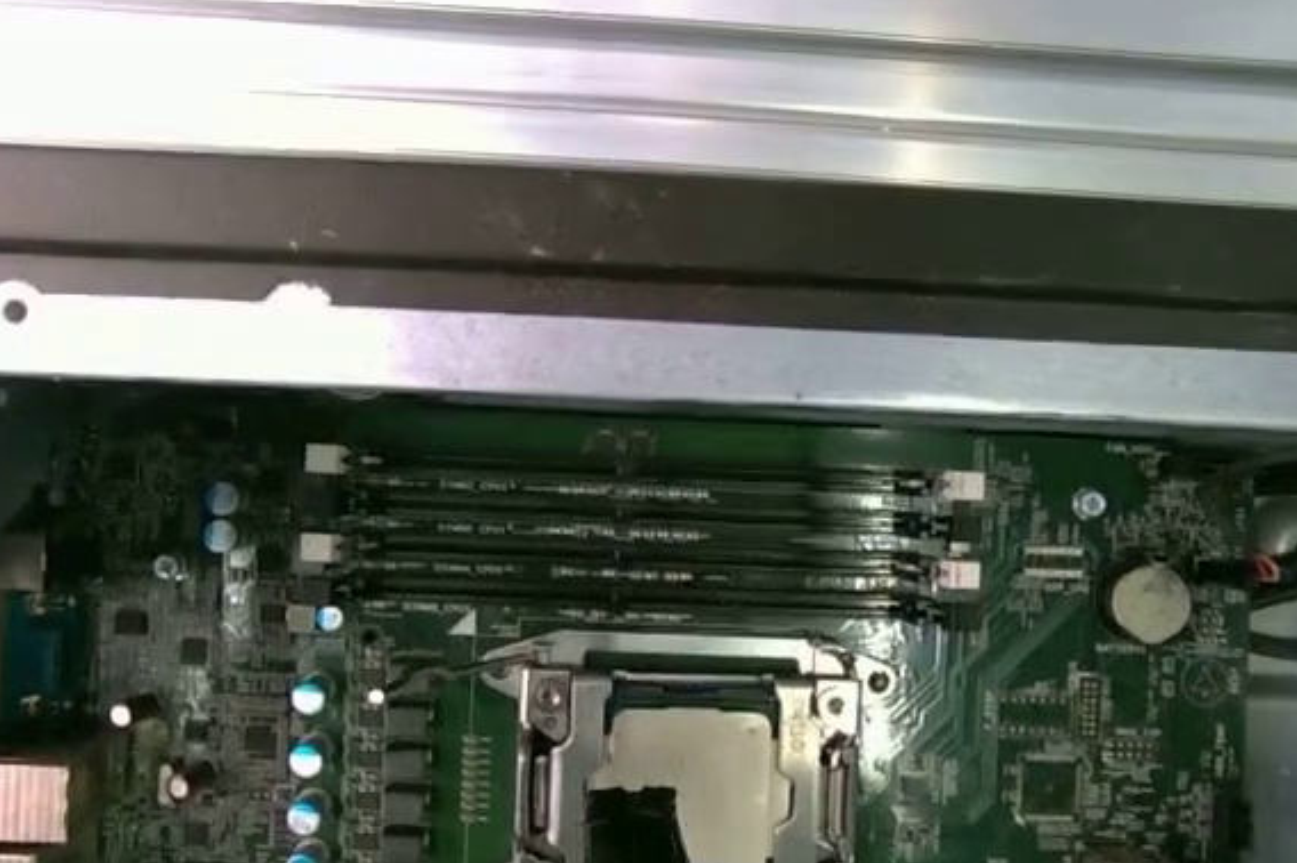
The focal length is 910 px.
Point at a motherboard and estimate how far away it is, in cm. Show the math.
Pixel: (345, 642)
Endpoints: (4, 697), (1243, 714)
Size in the image = √((1243 - 4)² + (714 - 697)²) = 1239 px
Physical size ≈ 30.6 cm
Depth = focal length · physical size / size in the image = 910 · 30.6 / 1239 = 22.5 cm
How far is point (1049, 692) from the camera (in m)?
0.23
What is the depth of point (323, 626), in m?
0.21
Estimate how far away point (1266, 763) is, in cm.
24.4
